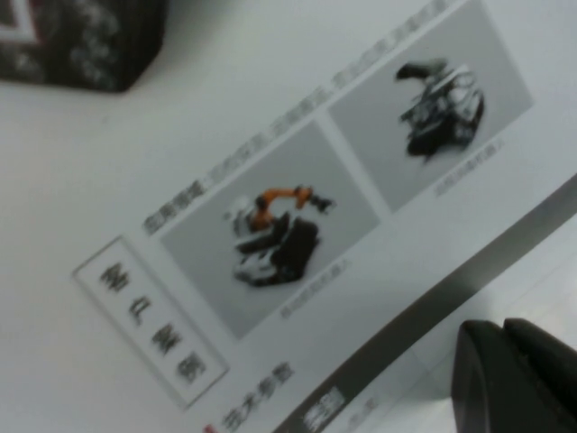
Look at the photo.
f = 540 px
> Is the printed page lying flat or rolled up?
Lying flat
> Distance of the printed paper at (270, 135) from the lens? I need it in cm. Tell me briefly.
About 10.6 cm.
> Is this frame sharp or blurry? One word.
Blurry
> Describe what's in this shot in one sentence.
A tilted close-up of a white page printed with Chinese text and two grey panels showing robot-like machines, one with an orange arm, with dark objects at the top left and bottom right edges.
